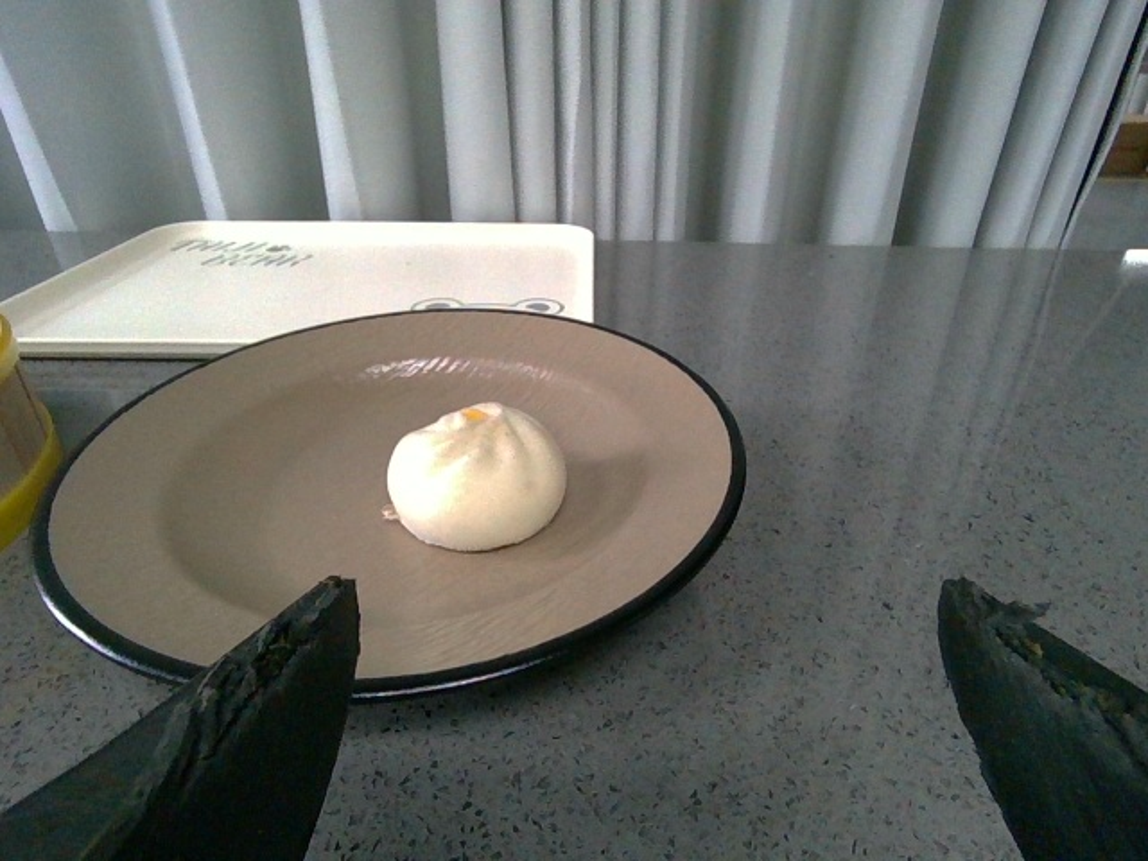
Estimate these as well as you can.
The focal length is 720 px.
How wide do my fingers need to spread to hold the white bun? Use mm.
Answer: 60 mm
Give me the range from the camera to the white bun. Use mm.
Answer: 226 mm
